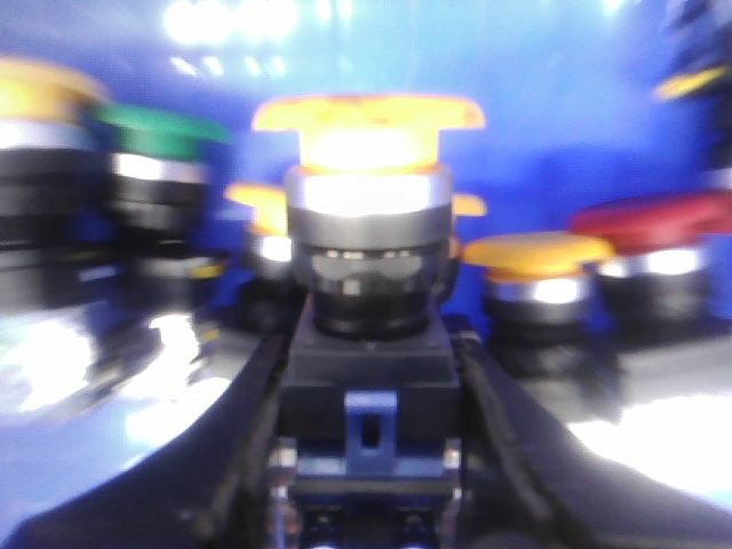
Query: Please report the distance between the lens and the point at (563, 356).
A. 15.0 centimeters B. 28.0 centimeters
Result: A.
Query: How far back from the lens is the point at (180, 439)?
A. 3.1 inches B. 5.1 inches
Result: A.
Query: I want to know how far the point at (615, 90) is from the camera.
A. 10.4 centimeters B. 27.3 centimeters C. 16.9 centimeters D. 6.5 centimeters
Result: C.
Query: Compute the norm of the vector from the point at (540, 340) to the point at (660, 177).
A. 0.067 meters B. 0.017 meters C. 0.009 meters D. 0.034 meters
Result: A.
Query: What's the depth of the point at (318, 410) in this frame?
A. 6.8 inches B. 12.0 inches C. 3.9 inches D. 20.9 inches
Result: C.
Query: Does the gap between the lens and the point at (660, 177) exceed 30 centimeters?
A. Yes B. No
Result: B.
